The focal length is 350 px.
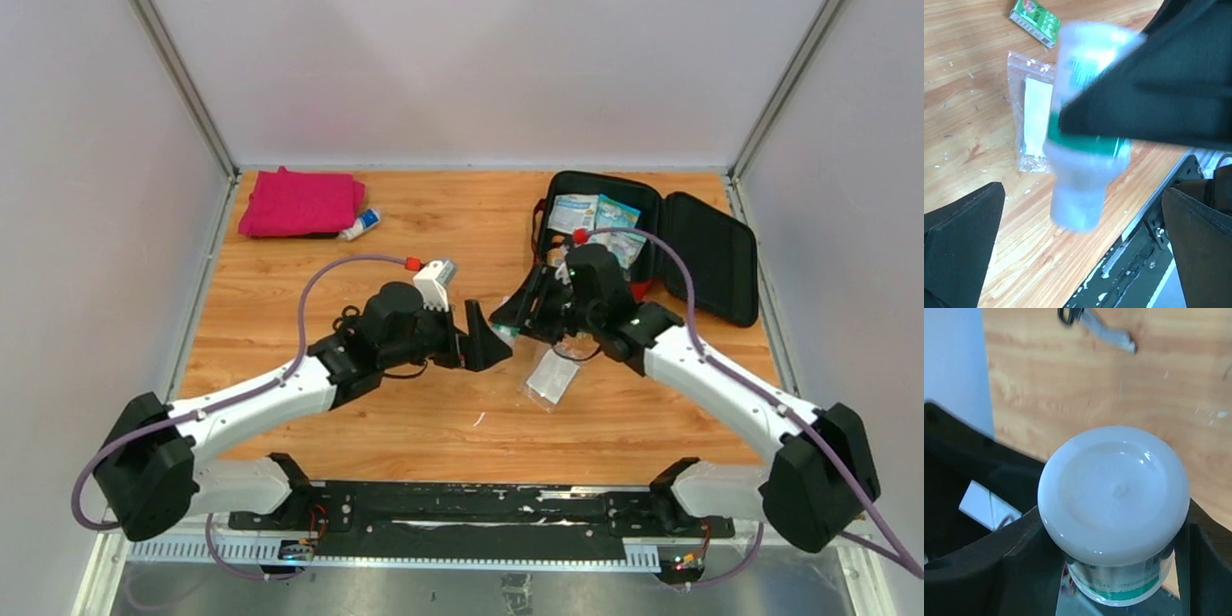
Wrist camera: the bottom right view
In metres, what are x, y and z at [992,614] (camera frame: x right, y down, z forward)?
(-0.016, 0.030, 0.072)

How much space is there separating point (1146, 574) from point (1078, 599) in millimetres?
506

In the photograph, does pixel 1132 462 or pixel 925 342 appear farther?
pixel 925 342

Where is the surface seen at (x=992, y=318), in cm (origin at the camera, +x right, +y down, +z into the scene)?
(-14.1, -24.3, 62.0)

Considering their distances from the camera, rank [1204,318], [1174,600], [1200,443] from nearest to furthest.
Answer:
[1204,318]
[1200,443]
[1174,600]

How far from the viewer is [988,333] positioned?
646 mm

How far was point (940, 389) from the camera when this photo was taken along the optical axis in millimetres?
704

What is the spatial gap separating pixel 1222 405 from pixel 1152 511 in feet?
0.702

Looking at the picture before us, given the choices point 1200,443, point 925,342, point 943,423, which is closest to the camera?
point 943,423

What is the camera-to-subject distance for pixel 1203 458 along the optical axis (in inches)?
12.07

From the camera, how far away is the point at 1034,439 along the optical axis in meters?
0.591

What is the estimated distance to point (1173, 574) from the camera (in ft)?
1.230

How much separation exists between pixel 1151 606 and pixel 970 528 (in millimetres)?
281

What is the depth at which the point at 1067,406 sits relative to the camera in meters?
0.484

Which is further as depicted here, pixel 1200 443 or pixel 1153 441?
pixel 1200 443

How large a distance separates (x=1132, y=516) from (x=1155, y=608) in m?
0.362

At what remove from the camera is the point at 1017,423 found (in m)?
0.630

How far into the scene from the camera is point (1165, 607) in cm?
39.8

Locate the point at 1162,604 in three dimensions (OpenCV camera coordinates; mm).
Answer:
(98, 165, 403)

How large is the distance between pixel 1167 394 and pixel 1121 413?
0.073 m

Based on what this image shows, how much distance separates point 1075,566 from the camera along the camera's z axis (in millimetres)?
117

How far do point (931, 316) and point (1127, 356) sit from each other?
45.0 cm

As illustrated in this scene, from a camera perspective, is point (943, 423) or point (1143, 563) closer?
point (1143, 563)
